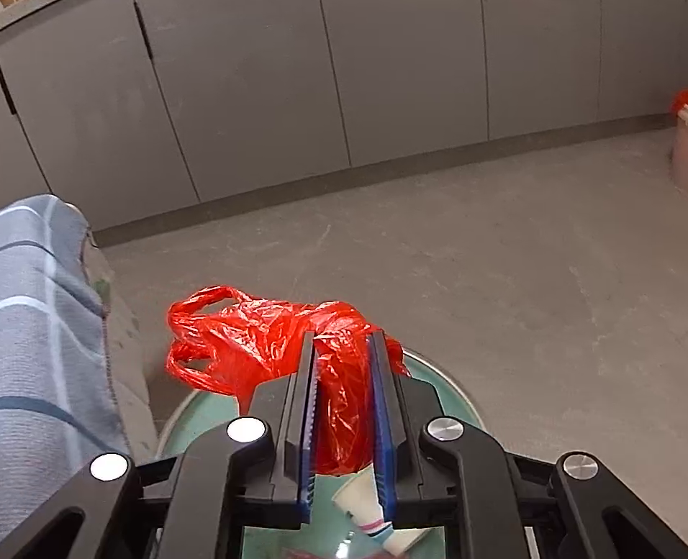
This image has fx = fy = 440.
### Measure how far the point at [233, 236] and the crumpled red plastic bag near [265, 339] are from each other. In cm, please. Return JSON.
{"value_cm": 106.2}

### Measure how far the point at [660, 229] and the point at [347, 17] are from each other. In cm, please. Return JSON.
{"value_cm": 92.5}

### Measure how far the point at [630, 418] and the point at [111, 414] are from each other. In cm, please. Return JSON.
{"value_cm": 72.4}

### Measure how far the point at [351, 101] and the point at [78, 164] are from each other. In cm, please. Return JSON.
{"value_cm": 75.6}

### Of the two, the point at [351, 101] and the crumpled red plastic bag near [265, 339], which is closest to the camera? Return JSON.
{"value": "crumpled red plastic bag near [265, 339]"}

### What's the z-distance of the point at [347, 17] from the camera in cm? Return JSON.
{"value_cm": 90.4}

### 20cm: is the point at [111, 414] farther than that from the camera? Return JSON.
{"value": true}

